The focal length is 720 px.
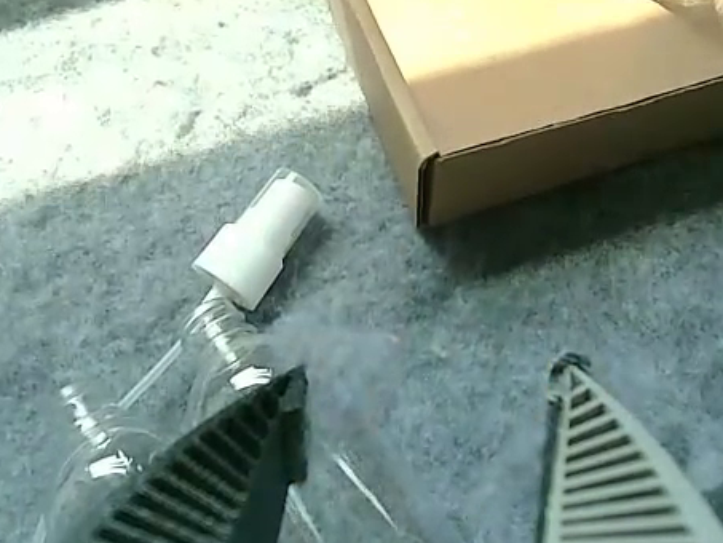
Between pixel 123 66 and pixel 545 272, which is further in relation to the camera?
pixel 123 66

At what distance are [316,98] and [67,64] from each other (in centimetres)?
9.5

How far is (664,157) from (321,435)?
0.448 ft

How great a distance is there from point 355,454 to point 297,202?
0.076m

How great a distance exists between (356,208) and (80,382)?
0.101 metres

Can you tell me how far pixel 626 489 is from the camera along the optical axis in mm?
96

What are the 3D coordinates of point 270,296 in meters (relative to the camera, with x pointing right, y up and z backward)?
(-0.028, -0.008, -0.222)

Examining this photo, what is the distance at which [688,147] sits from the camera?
23.2 centimetres

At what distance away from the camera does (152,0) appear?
271 millimetres

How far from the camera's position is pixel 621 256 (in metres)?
0.220

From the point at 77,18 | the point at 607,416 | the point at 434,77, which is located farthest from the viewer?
the point at 77,18

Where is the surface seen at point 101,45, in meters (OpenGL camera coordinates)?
(-0.096, 0.084, -0.265)

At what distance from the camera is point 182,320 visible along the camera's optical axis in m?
0.221

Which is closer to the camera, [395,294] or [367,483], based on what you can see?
[367,483]

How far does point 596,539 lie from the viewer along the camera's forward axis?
3.46 inches

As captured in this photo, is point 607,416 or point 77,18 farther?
point 77,18

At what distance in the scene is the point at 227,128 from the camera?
247 millimetres

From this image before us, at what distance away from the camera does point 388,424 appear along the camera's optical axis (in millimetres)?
205

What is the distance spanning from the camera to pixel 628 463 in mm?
101

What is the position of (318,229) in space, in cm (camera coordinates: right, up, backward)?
(-1.4, 1.4, -23.0)

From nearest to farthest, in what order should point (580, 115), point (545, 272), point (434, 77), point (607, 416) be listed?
1. point (607, 416)
2. point (580, 115)
3. point (545, 272)
4. point (434, 77)

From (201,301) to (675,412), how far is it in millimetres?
140

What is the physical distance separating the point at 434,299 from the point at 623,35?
0.113 metres
